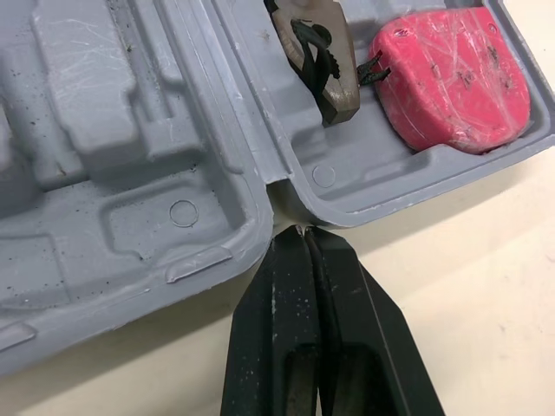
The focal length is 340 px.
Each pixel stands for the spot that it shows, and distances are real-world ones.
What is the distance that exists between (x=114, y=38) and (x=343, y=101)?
6.7cm

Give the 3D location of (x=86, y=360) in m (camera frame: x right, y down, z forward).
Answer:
(-0.047, 0.036, 0.083)

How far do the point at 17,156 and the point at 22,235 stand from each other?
0.061 feet

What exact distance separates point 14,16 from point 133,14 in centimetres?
3.1

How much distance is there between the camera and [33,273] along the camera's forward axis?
8.0cm

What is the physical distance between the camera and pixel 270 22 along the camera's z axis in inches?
4.17

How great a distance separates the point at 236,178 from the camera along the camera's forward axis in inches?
3.36

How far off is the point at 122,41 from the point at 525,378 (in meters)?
0.166

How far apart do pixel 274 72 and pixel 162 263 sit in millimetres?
64

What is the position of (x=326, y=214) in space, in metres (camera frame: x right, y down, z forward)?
(0.013, 0.001, 0.091)

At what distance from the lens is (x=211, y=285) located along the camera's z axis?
3.05 inches

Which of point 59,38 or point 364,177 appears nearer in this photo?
point 59,38

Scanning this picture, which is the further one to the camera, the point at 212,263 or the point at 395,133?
the point at 395,133

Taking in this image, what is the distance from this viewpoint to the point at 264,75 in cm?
10.1

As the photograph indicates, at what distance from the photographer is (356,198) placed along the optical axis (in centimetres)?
9.8

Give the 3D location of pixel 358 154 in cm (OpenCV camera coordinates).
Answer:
(2.7, -1.9, 11.6)

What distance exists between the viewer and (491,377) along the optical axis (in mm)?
112

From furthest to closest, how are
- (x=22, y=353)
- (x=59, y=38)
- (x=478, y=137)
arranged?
(x=478, y=137), (x=59, y=38), (x=22, y=353)

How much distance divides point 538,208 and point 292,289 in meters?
0.126

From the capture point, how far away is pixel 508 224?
0.131 m

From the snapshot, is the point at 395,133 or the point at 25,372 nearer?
the point at 25,372

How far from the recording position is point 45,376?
7.9 centimetres

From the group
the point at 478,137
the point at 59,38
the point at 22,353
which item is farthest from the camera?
the point at 478,137
